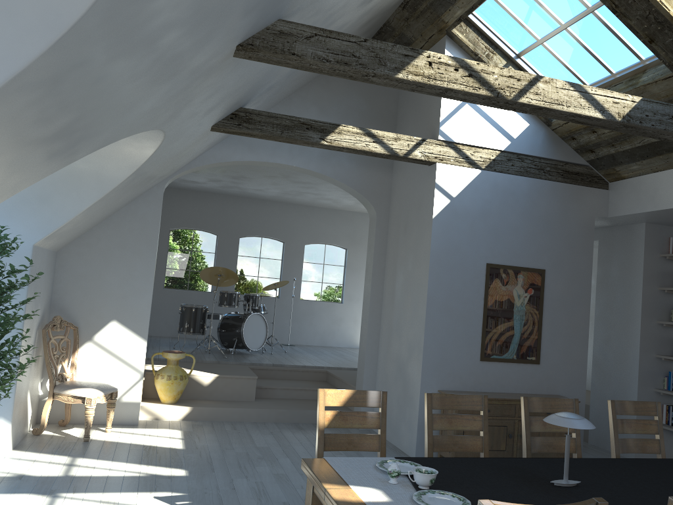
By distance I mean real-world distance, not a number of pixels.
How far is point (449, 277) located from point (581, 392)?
2.09 meters

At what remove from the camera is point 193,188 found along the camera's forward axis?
1144 cm

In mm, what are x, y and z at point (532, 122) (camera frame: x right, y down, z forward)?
(2190, -1454, 6530)

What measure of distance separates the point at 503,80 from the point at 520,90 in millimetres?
153

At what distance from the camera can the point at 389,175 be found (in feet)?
24.2

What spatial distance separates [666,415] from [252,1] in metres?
6.52

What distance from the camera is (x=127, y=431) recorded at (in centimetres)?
612

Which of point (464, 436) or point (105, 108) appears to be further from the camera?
point (464, 436)

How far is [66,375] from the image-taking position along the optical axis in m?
5.96

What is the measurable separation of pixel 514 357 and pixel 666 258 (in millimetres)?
2304

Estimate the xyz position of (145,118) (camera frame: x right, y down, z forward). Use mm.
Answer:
(-1243, -871, 3794)

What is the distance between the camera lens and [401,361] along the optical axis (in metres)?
6.52

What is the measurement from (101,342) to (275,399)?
8.00 feet

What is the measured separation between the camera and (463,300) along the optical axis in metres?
6.19

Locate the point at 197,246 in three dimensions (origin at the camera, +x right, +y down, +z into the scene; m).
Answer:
(-2.82, -0.11, 11.81)

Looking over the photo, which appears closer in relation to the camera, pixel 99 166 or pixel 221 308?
pixel 99 166

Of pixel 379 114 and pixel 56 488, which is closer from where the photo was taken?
pixel 56 488

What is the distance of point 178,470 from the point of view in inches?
196

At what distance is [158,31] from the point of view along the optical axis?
2.63 metres

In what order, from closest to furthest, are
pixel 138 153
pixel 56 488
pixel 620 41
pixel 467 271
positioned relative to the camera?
1. pixel 56 488
2. pixel 138 153
3. pixel 620 41
4. pixel 467 271

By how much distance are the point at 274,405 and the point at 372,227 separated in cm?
256

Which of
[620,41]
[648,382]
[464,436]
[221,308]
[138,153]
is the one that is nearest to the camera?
[464,436]

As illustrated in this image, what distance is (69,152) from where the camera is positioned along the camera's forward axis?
11.1 feet
